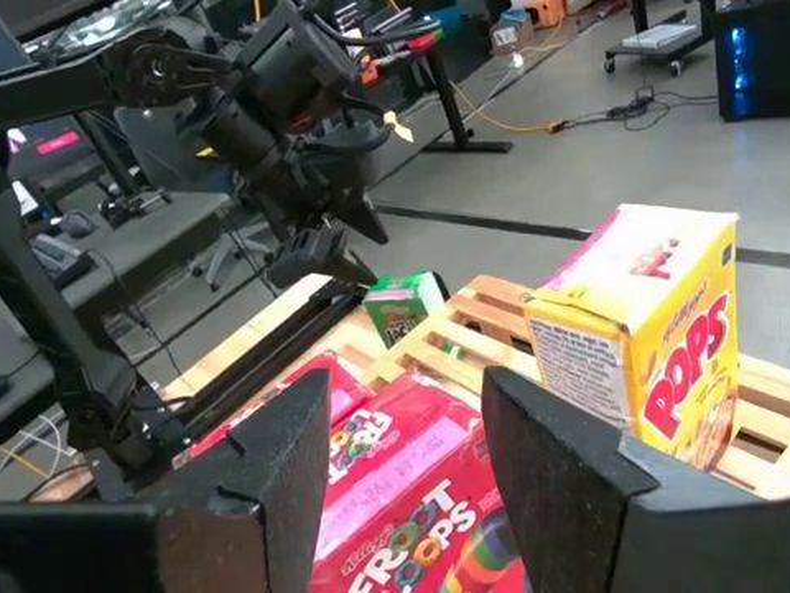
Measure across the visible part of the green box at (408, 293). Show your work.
Actual size ≈ 8.5 cm
Opposite edges: (372, 322), (433, 274)
Apparent size = √((433 − 372)² + (322 − 274)²) = 78 px
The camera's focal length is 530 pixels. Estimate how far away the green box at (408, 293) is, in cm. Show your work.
Distance = focal length × actual size ÷ apparent size = 530 × 8.5 ÷ 78 = 57.8 cm
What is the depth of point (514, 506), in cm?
8.9
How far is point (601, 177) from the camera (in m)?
2.54
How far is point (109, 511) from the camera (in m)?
0.03
